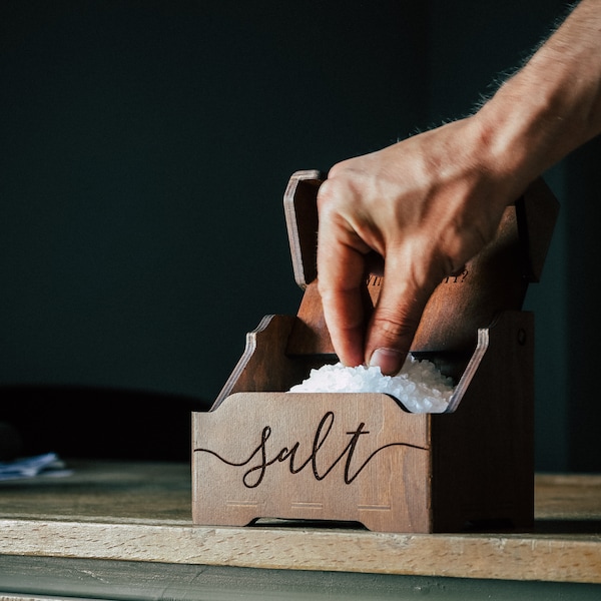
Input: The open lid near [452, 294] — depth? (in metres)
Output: 0.850 m
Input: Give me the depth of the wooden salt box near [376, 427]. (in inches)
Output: 29.9 in
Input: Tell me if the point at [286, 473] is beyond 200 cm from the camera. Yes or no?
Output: no
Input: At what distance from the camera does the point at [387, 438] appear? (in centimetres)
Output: 75.6 cm
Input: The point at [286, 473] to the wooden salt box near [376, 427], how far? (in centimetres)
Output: 5.4 cm
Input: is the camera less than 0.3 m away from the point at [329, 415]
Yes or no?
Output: no
